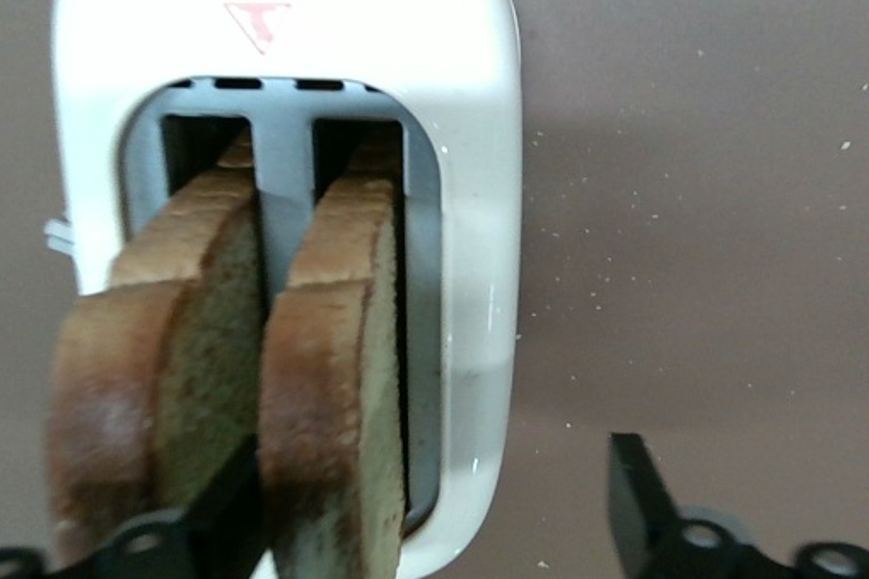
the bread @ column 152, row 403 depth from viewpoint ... 13 cm
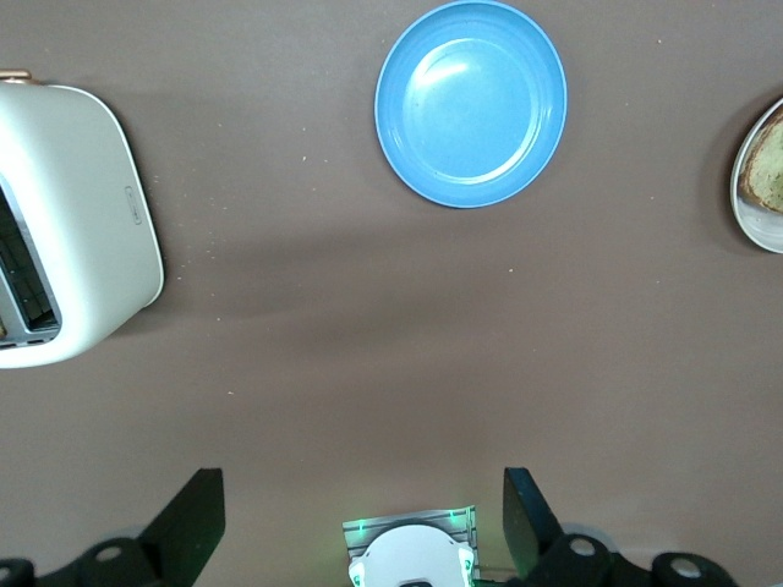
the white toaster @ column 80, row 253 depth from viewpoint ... 37 cm
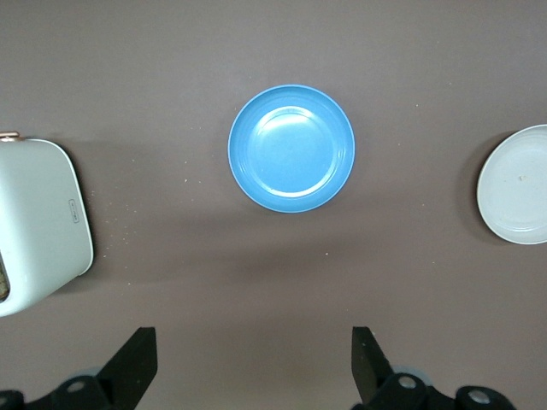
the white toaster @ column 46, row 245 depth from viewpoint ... 44 cm
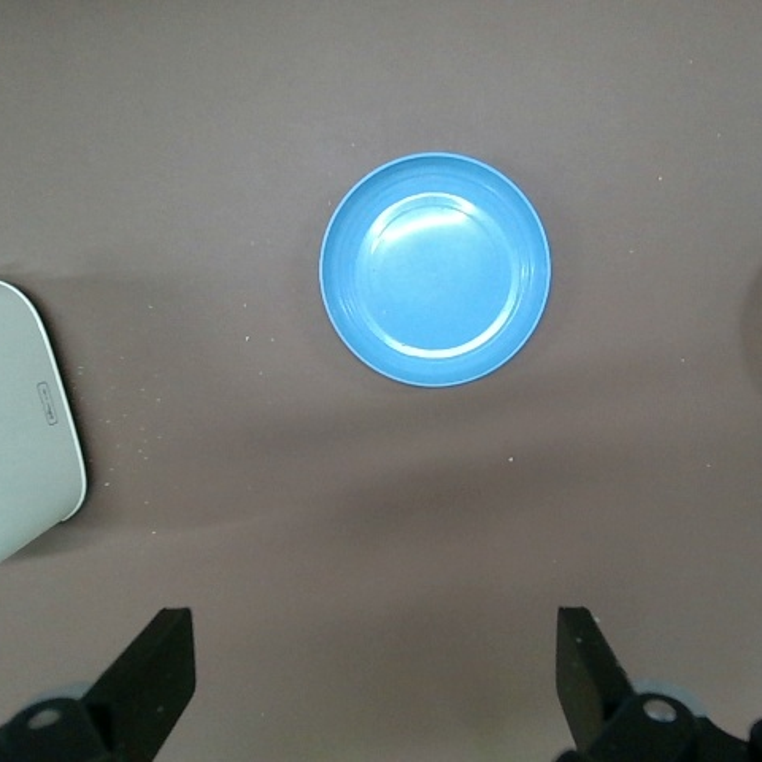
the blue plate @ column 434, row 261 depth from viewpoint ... 54 cm
